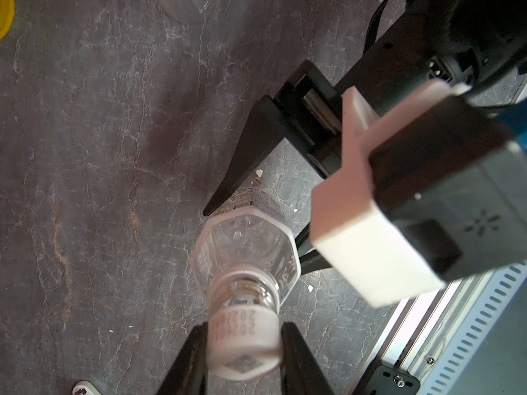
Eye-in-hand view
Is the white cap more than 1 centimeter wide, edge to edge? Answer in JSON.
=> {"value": true}
